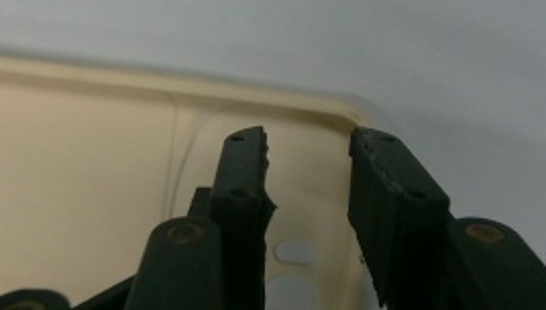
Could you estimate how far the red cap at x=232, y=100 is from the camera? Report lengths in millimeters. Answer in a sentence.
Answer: I can't answer that: there isn't a red cap in the photo.
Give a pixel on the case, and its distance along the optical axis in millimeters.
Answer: x=23, y=168, 133 mm
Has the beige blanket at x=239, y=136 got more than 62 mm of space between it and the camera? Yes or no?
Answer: I can't spot any beige blanket.
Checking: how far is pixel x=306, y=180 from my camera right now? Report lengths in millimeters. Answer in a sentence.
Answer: Pixel x=306, y=180 sits about 130 mm away.
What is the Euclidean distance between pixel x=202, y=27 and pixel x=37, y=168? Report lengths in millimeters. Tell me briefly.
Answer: About 65 mm apart.
